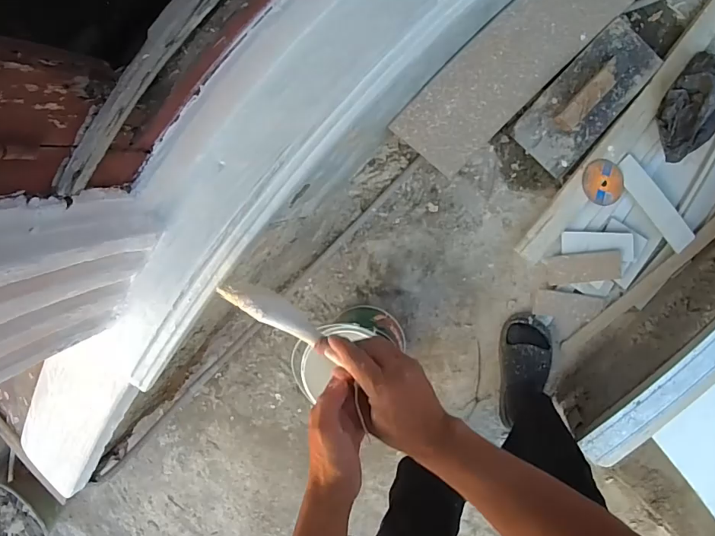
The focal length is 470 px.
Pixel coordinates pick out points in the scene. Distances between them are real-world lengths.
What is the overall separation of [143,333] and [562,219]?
773 mm

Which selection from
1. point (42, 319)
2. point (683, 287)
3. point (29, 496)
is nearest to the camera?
point (42, 319)

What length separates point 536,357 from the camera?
0.910 m

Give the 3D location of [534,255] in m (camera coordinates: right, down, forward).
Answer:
(0.357, -0.033, 0.901)

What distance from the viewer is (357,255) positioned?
3.246 feet

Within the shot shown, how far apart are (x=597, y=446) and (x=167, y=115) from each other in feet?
2.831

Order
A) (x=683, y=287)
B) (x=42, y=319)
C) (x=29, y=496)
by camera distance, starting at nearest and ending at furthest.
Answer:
1. (x=42, y=319)
2. (x=683, y=287)
3. (x=29, y=496)

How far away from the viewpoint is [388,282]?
984 mm

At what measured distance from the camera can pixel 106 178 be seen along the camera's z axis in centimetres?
37.6

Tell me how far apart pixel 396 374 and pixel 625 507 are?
39.31 inches

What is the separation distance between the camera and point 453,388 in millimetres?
998

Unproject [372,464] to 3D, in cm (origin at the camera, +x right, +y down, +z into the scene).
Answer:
(3.5, 47.8, 107.2)

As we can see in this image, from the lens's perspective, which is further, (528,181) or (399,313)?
(399,313)

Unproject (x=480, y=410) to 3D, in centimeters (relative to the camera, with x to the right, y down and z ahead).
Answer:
(28.0, 31.8, 99.5)

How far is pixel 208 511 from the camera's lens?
1.191 m

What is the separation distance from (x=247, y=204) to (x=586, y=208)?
0.691m

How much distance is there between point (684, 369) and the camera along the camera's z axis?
67.3cm

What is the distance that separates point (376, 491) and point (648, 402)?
692mm

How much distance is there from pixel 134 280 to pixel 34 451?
1.596 feet

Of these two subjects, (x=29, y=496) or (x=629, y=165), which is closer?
(x=629, y=165)

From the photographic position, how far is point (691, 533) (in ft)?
2.871

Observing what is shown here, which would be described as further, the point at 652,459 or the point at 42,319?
the point at 652,459

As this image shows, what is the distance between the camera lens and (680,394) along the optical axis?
68.5 cm
